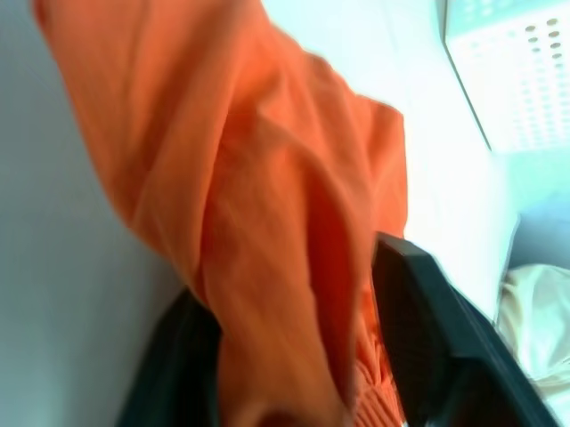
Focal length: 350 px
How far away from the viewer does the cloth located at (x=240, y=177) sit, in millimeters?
I'd say 65 millimeters.
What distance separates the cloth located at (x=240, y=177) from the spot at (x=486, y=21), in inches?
Estimated: 13.7 inches.
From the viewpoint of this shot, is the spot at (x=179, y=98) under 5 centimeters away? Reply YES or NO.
NO.
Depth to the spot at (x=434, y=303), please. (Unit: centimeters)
6.4 centimeters from the camera.
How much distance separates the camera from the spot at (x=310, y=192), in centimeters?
Maybe 6.9 centimeters.
